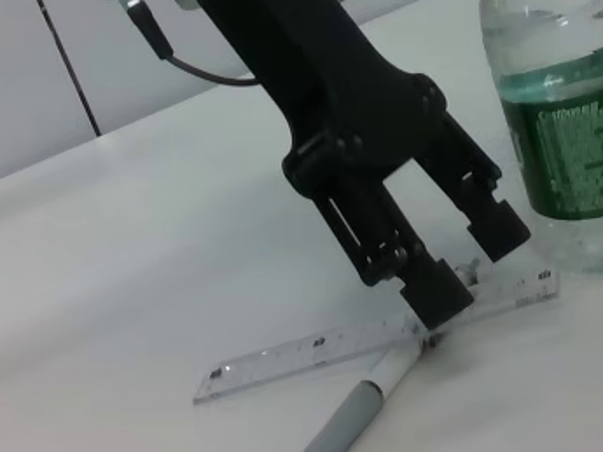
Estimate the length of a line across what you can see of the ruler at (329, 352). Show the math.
Physical size ~ 15.9 cm
Edge pixels: (194, 394), (557, 283)
Size in the image = sqrt((557 - 194)**2 + (394 - 283)**2) = 380 px
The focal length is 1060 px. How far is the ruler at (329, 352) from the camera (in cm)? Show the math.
Depth = focal length * physical size / size in the image = 1060 * 15.9 / 380 = 44.4 cm
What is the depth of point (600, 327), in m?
0.406
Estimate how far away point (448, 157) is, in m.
0.398
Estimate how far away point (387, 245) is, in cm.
35.6
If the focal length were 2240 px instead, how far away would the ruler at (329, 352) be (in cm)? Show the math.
Depth = focal length * physical size / size in the image = 2240 * 15.9 / 380 = 93.7 cm
